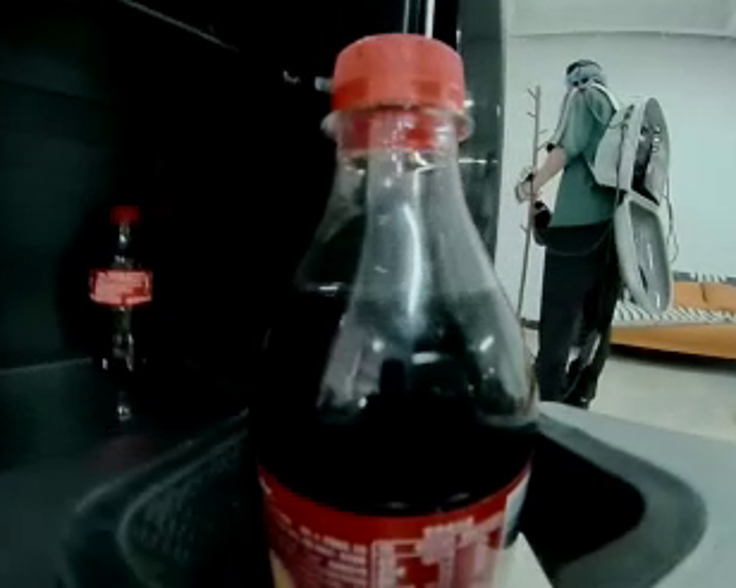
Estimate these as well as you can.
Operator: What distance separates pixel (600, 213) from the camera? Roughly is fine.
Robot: about 116 cm
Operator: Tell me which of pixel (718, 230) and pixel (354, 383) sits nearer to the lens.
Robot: pixel (354, 383)
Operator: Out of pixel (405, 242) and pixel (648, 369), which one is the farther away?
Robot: pixel (648, 369)
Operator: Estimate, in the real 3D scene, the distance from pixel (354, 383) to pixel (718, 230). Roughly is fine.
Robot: about 351 cm
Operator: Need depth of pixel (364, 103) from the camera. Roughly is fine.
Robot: about 9 cm
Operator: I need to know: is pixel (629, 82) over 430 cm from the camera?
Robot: no
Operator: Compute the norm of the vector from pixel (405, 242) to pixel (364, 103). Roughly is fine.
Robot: about 4 cm
